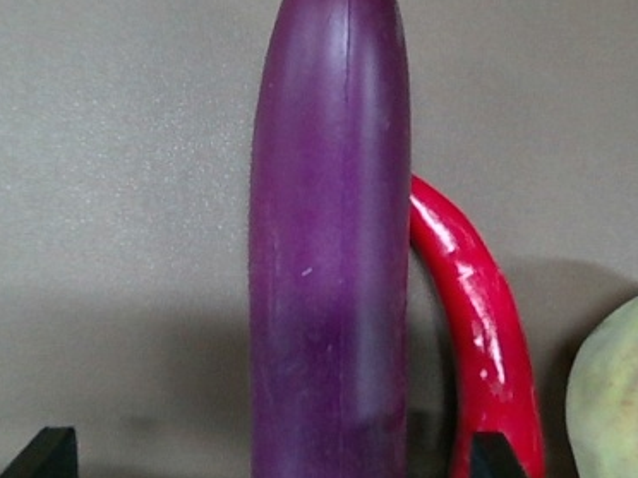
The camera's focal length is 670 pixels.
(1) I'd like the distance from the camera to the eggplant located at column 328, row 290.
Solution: The depth is 156 mm.
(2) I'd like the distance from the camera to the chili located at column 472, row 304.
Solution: The depth is 183 mm.
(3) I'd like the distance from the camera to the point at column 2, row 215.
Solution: The depth is 182 mm.
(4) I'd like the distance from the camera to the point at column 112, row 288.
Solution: The depth is 186 mm.
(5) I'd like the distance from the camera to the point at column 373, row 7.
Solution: The depth is 151 mm.
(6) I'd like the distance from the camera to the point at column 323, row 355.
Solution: The depth is 157 mm.
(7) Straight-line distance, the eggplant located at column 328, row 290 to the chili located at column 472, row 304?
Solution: Best guess: 48 mm.
